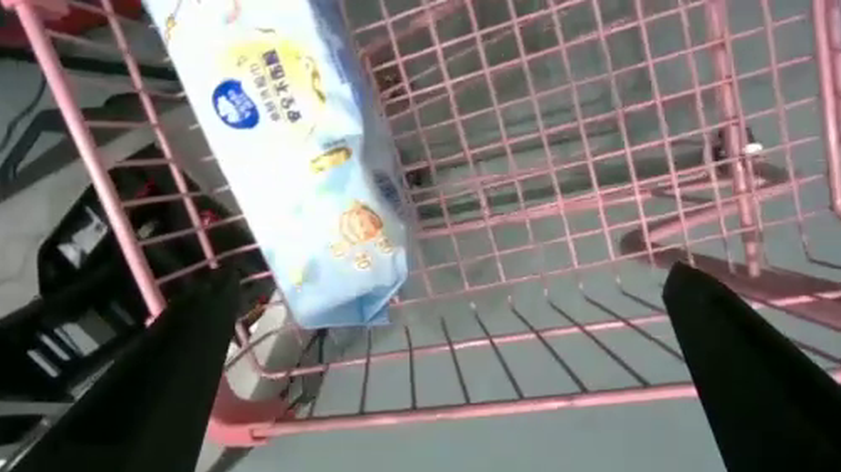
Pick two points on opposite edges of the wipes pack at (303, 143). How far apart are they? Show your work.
Real size ~ 8.4 cm
Edge pixels: (228, 177), (376, 111)
Size in the image = sqrt((376 - 228)**2 + (177 - 111)**2) = 162 px
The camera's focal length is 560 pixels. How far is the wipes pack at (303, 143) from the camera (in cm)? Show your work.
Depth = focal length * real size / size in the image = 560 * 8.4 / 162 = 29.0 cm
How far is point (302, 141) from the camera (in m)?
0.28
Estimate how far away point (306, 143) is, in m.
0.28
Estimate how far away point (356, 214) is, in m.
0.28
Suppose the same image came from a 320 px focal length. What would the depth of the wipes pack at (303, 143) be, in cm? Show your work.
Depth = focal length * real size / size in the image = 320 * 8.4 / 162 = 16.6 cm
